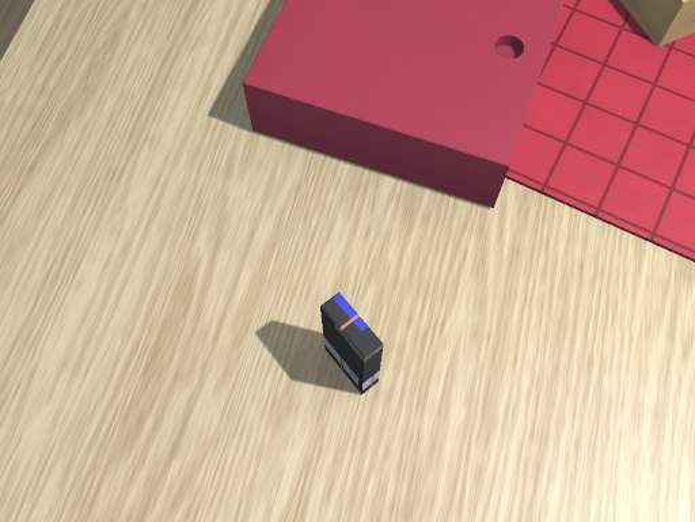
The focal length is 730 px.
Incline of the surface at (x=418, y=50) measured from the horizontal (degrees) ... 0°
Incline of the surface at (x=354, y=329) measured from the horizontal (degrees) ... 1°
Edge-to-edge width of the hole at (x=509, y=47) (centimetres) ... 1.4 centimeters
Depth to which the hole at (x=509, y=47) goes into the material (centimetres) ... 0.7 centimeters
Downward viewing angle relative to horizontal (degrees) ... 66°
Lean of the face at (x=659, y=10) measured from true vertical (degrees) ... 0°
